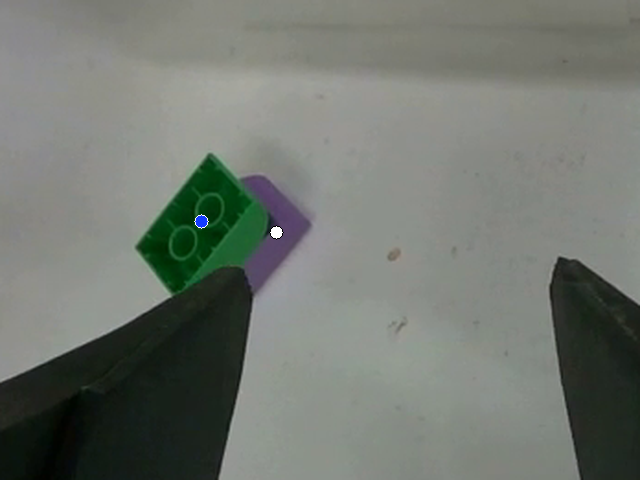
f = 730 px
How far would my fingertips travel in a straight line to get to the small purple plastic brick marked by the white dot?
5.6 inches.
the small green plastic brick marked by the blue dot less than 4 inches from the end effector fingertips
No
